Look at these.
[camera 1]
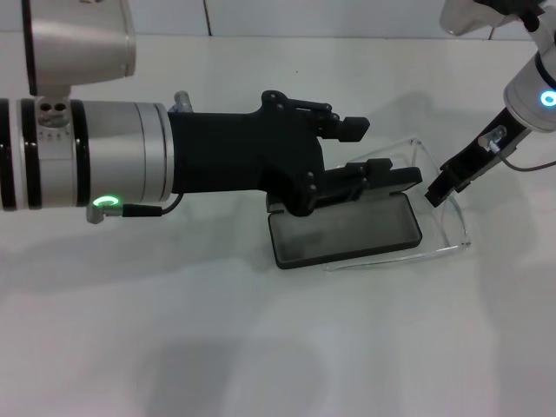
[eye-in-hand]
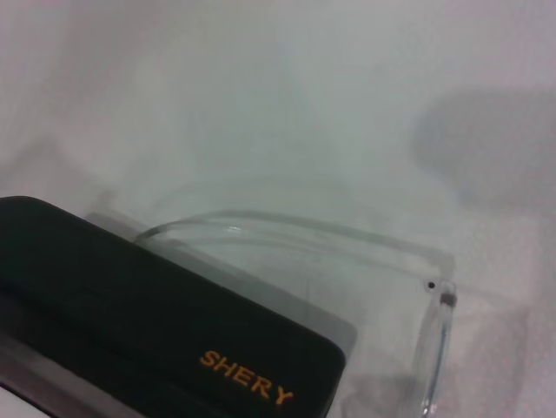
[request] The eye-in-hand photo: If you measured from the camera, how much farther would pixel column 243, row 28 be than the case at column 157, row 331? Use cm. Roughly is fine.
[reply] 9 centimetres.
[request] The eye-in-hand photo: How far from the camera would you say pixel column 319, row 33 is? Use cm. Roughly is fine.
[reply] 25 centimetres.
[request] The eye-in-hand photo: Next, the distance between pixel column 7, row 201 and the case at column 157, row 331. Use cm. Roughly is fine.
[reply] 9 centimetres.
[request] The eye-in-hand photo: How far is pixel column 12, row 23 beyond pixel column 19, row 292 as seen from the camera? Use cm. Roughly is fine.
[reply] 11 centimetres.
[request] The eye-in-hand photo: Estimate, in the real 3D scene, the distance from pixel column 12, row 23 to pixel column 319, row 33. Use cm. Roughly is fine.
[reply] 17 centimetres.
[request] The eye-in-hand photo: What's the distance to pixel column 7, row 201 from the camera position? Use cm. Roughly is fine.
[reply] 22 centimetres.
